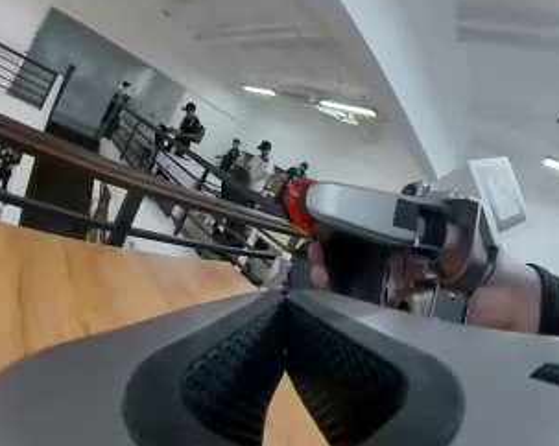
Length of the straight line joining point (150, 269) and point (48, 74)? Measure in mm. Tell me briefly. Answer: Point (48, 74) lies at a distance from point (150, 269) of about 6069 mm.
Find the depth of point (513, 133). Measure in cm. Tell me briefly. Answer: The estimated depth of point (513, 133) from the camera is 322.1 cm.
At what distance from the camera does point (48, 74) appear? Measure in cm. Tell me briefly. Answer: Measured from the camera, point (48, 74) is 412.3 cm away.
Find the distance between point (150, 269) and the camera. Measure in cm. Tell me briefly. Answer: The z-distance from the camera to point (150, 269) is 84.4 cm.
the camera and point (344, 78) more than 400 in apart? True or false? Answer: False.
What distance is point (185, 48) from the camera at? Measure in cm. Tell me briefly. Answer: Looking through the camera, point (185, 48) is about 551.2 cm away.
